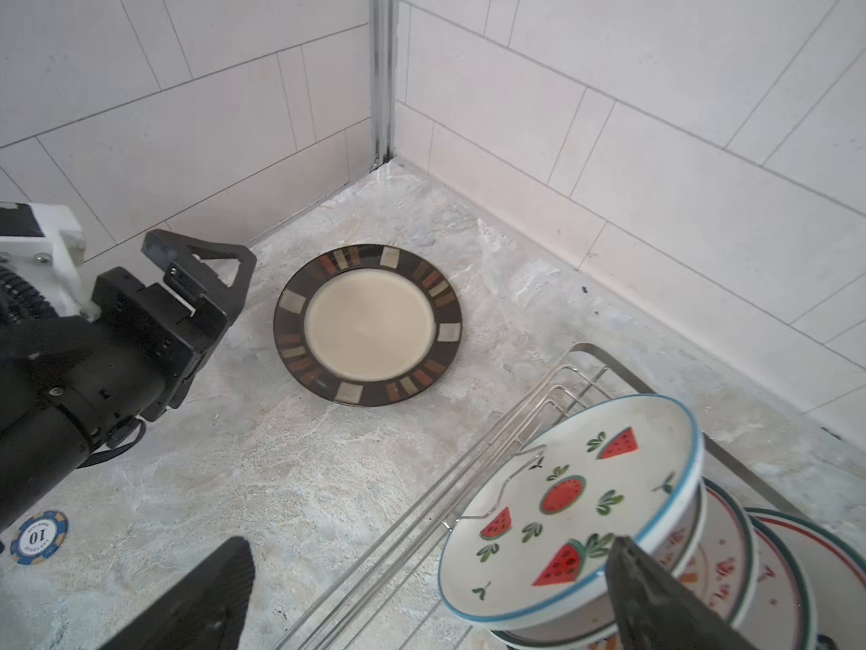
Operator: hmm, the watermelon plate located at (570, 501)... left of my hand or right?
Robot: right
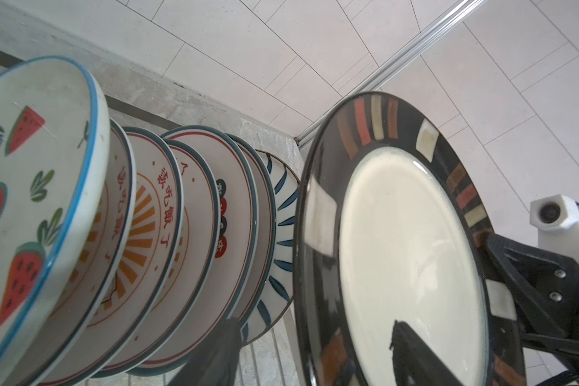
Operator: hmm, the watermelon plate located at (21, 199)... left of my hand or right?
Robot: left
